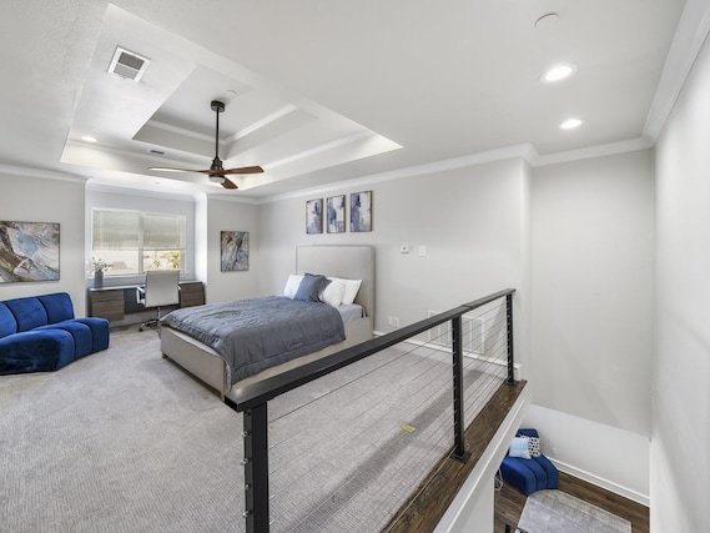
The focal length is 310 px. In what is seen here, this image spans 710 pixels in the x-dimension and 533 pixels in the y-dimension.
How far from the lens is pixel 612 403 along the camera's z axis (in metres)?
3.34

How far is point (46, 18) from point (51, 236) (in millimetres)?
3927

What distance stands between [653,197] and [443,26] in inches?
113

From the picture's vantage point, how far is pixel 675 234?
2.26 meters

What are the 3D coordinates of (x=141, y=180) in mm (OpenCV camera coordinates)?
(-3316, -1334, 4647)

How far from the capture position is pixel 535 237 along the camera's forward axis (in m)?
3.69

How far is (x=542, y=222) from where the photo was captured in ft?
12.0

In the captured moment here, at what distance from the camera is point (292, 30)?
1579mm

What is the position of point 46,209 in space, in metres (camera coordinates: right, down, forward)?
(-4.30, -0.80, 4.11)

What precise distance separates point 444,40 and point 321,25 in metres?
0.66

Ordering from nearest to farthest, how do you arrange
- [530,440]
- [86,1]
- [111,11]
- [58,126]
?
[86,1] < [111,11] < [58,126] < [530,440]

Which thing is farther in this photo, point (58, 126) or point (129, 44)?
point (58, 126)

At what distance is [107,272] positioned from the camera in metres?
5.37

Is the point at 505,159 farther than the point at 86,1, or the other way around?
the point at 505,159

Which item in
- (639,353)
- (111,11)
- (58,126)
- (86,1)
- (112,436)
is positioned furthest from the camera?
(639,353)

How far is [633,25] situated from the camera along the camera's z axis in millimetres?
1623

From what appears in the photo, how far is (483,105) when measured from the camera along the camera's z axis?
7.99 ft

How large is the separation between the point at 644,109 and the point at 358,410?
3.30 m

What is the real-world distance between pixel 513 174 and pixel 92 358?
5428 mm

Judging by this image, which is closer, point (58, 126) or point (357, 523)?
point (357, 523)

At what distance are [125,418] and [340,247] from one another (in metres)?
3.33

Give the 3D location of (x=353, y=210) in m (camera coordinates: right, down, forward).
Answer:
(-0.03, -0.87, 4.82)

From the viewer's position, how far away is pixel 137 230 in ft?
18.6
